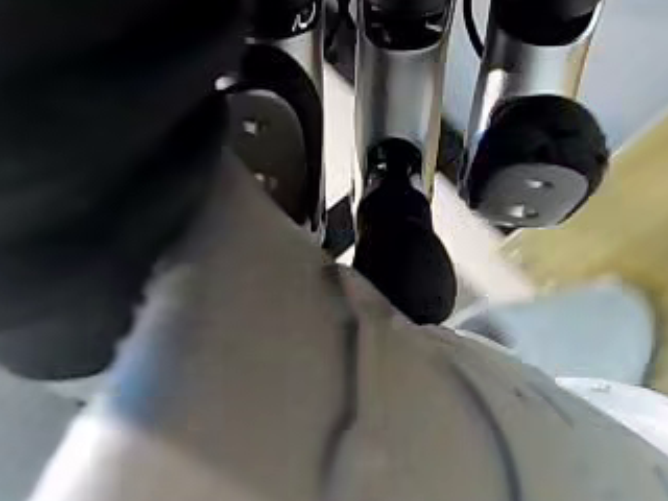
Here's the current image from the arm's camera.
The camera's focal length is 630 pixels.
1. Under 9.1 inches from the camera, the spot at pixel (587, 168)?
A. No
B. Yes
B. Yes
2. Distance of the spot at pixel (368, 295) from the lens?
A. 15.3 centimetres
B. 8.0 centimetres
B. 8.0 centimetres
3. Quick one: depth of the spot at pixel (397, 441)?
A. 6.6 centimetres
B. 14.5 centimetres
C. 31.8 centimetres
A. 6.6 centimetres
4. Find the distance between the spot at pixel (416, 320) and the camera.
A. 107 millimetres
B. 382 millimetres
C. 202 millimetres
A. 107 millimetres
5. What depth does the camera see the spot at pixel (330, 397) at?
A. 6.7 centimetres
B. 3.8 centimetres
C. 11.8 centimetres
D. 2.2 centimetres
A. 6.7 centimetres
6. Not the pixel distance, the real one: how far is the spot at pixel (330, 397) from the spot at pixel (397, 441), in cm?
0.8 centimetres.
